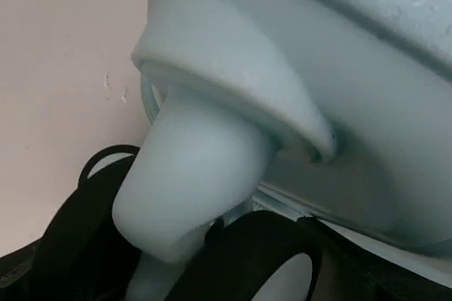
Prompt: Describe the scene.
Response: A smooth, pale bluish-white object with a rounded, tube-like part and a flared rim fills much of the view. Black gripper parts with curved openings are at the bottom, close to the pale object. A plain pinkish-beige surface is visible on the left.

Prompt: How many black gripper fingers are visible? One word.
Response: Two

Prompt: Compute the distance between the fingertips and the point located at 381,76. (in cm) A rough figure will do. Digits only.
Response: 9

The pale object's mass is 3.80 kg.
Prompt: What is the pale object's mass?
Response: The pale object's mass is 3.80 kg.

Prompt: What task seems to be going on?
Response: The gripper seems to be grasping or reaching for the rounded part of a pale object.

